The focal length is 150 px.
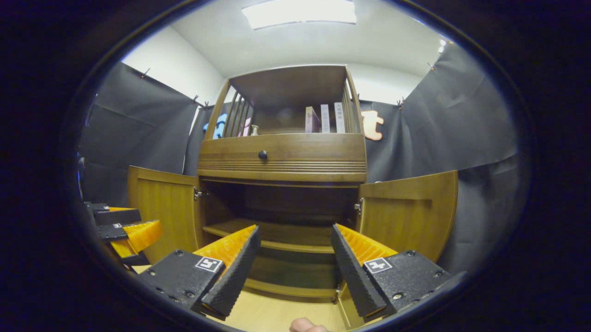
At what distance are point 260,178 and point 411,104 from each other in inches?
48.00

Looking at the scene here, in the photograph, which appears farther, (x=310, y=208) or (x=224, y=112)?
(x=224, y=112)

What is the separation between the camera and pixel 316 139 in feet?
1.281

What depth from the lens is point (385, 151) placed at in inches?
36.01

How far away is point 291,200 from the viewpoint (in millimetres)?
651

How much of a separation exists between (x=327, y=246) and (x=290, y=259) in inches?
16.97

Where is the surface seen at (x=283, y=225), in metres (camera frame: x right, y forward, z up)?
(-0.054, 0.577, -0.267)

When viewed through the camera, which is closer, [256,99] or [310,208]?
[310,208]

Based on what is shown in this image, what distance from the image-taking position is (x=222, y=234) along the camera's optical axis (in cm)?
40.4

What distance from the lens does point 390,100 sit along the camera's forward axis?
1114 millimetres

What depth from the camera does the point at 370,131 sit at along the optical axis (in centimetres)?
96.2

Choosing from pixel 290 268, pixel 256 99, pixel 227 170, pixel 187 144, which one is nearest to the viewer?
pixel 227 170

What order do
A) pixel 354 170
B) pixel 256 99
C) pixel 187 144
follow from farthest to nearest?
pixel 187 144 → pixel 256 99 → pixel 354 170

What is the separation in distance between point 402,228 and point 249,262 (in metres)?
0.207

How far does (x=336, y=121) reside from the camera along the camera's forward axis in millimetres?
646

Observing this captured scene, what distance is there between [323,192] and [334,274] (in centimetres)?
46.6

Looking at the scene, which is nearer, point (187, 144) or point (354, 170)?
point (354, 170)

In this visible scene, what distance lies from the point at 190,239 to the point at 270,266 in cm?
42.3

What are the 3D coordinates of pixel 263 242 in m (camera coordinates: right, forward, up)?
(-0.099, 0.392, -0.254)

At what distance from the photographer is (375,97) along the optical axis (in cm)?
115.2

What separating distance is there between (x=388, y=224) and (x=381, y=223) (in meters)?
0.026

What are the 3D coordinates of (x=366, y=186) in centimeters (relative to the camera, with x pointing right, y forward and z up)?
(16.0, 30.8, -4.3)

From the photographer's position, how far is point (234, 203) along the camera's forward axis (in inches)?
24.49
